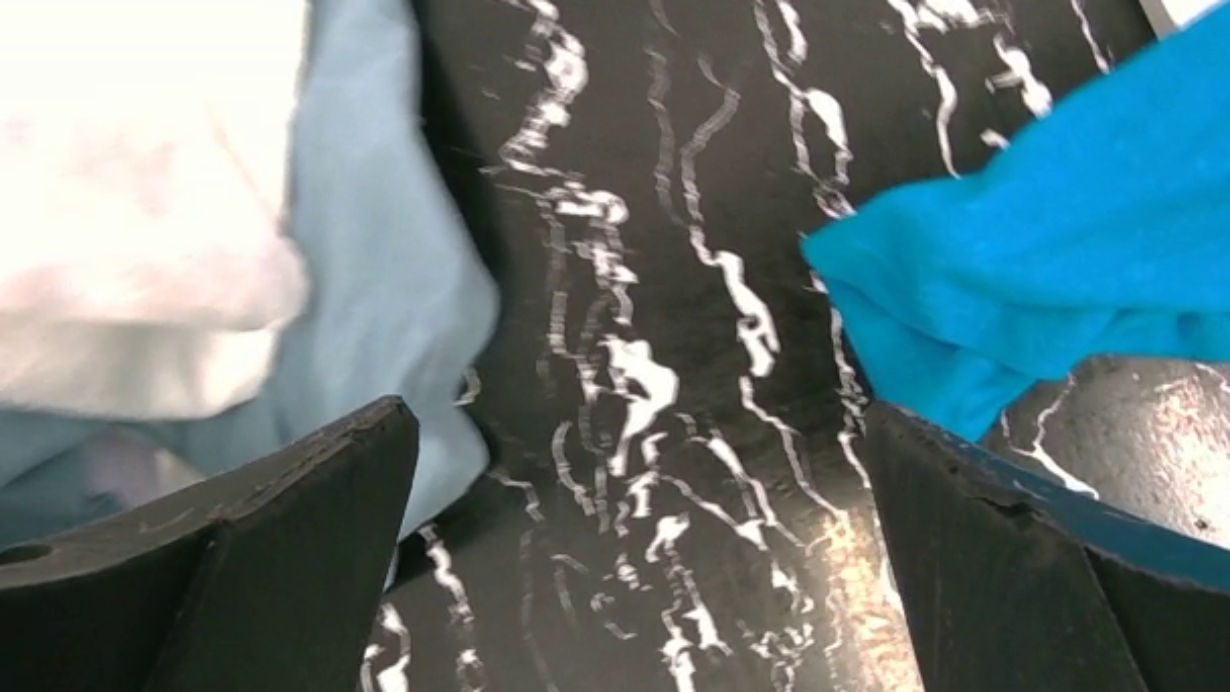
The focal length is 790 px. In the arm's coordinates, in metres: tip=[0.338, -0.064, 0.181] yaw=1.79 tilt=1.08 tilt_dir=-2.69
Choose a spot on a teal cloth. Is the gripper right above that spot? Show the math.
Teal cloth: pixel (1129, 225)
Where the gripper would land: (818, 435)
Offset right in the image ≈ 0.101 m
Offset up in the image ≈ 0.059 m
Image right, in the arm's axes = (cos(yaw), sin(yaw)) = (cos(1.79), sin(1.79)) = (-0.217, 0.976)
Image up, in the arm's axes = (-sin(yaw), cos(yaw)) = (-0.976, -0.217)
Move = offset right × image right + offset up × image up = 0.101 × (-0.217, 0.976) + 0.059 × (-0.976, -0.217) = (-0.080, 0.086) m
Target = tip + move = (0.338, -0.064) + (-0.080, 0.086) = (0.258, 0.022) m
Length of the move = √((-0.080)² + 0.086²) = 0.117 m
Lined up (within 0.02 m)? 0.117 ≥ 0.02, so no
